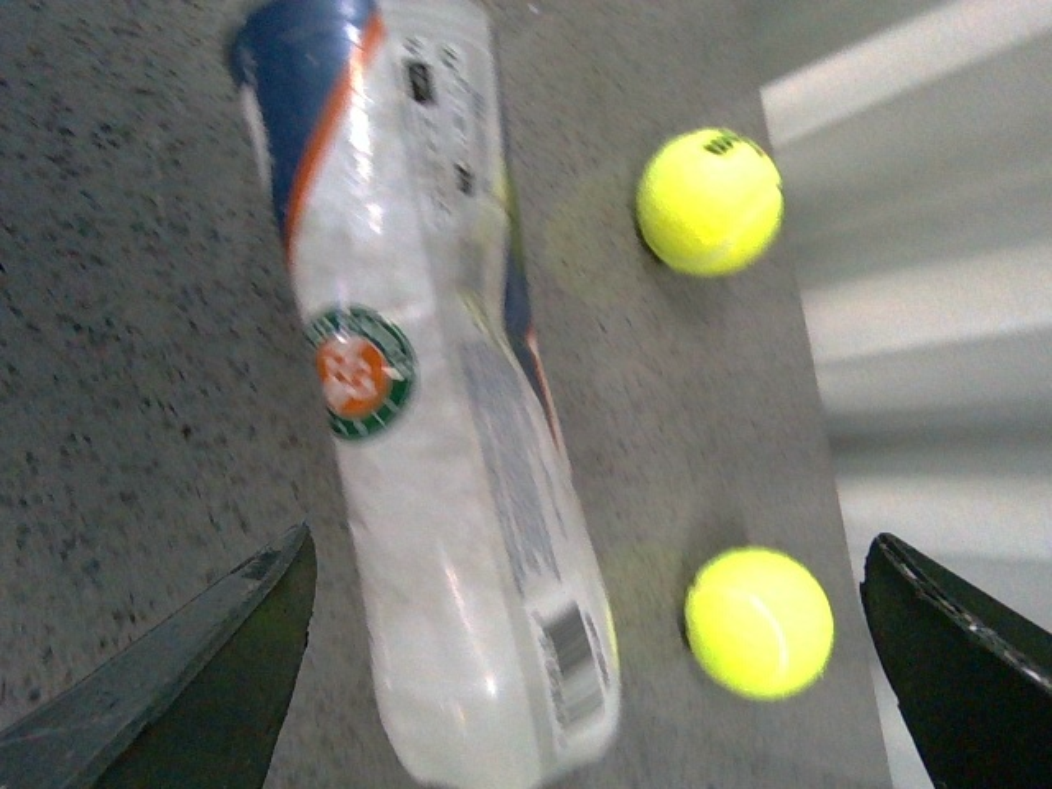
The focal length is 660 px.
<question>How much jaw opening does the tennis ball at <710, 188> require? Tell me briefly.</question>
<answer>It measures about 0.066m.</answer>
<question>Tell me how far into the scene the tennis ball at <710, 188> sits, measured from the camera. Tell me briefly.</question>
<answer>Maybe 0.284m.</answer>
